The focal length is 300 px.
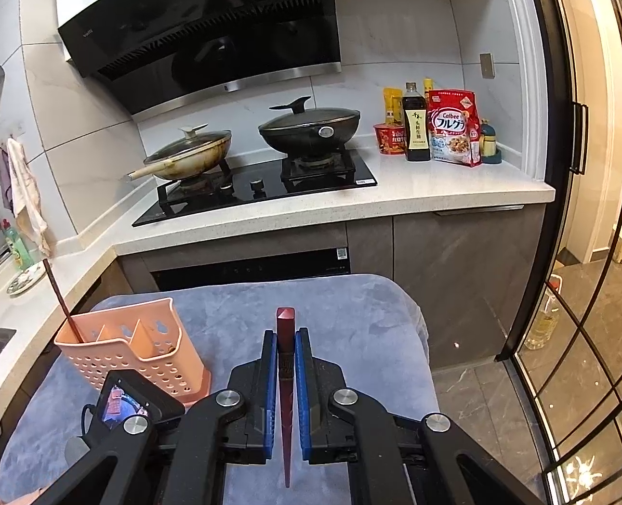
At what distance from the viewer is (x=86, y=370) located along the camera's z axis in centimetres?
30.1

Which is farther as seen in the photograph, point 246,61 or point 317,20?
point 246,61

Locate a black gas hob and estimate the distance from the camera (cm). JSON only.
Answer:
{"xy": [257, 190], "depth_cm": 86.2}

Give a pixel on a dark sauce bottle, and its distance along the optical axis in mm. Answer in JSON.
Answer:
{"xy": [415, 129], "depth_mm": 874}

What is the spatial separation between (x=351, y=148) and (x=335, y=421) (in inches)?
47.38

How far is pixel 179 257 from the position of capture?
78.2 centimetres

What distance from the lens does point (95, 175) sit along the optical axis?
0.84 meters

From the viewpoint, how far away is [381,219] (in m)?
0.73

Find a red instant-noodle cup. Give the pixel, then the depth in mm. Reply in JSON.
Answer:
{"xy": [389, 139], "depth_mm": 998}

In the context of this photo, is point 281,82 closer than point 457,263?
No

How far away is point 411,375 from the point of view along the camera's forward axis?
35.4cm

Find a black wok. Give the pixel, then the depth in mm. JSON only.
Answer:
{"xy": [310, 132], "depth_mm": 766}

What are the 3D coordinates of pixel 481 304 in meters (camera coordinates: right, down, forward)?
(0.580, 0.166, 0.882)

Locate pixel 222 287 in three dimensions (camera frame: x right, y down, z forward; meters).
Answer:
(-0.178, 0.070, 0.581)

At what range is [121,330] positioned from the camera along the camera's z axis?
34.1cm

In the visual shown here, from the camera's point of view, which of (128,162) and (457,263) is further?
(128,162)

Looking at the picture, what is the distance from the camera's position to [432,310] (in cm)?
88.7

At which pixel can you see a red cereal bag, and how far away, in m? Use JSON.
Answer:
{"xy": [452, 129], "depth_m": 0.839}

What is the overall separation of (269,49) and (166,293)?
2.888 ft

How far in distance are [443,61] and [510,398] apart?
1.41 m

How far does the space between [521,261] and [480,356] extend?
486 millimetres

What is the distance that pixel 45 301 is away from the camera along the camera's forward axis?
0.53 meters

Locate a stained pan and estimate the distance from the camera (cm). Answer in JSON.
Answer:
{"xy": [190, 155], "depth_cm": 82.4}
